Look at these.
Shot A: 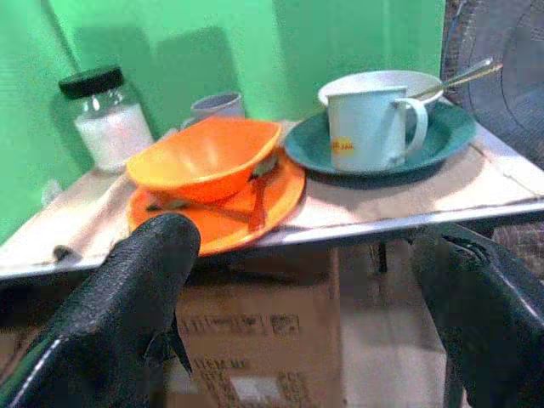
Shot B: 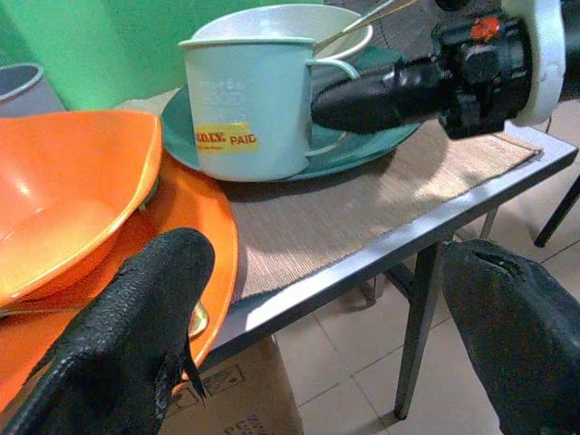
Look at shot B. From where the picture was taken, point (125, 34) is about 36 cm away.
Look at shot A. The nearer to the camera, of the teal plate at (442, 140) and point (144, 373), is point (144, 373).
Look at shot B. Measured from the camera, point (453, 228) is 23 cm away.
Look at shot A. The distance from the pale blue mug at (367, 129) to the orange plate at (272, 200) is 12 cm.
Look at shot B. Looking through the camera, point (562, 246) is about 91 cm away.
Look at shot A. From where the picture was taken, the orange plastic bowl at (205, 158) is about 46 cm away.
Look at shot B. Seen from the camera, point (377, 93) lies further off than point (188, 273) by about 9 cm.
